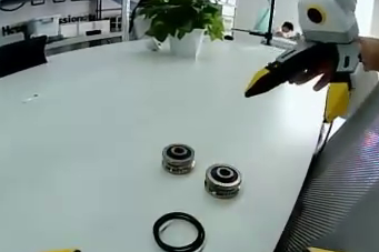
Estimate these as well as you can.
the wheel located at (x=223, y=181) how wide
No need to be exact. ~4 centimetres
Tell me the distance from the viewpoint to the wheel located at (x=223, y=181). No need to be exact. ~25 centimetres
